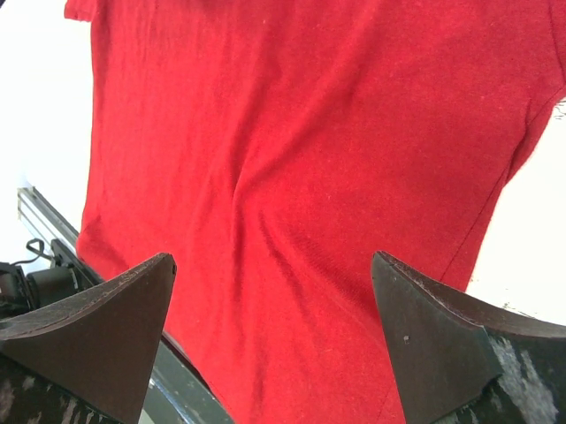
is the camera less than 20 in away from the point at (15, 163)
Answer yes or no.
no
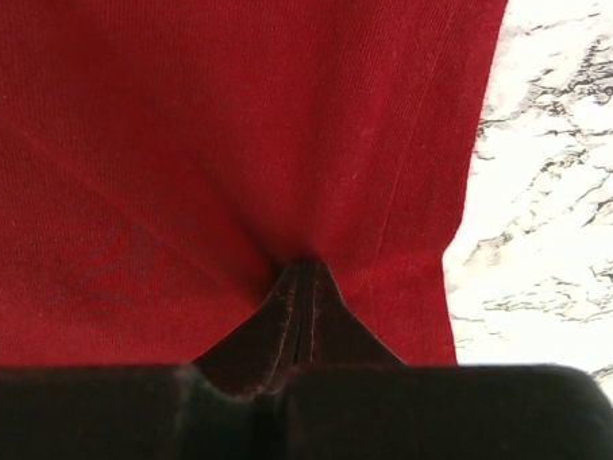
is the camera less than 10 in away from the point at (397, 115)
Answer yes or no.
yes
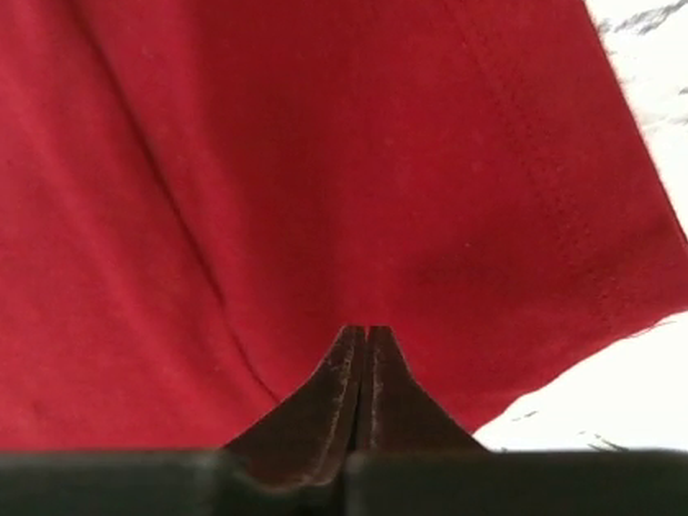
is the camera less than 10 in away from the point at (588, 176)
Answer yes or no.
yes
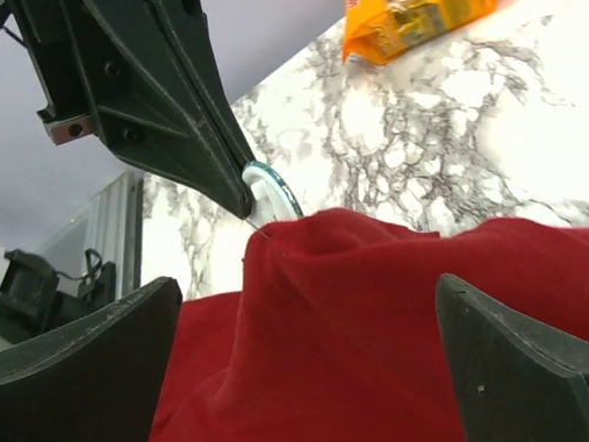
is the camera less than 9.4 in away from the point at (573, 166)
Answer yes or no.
no
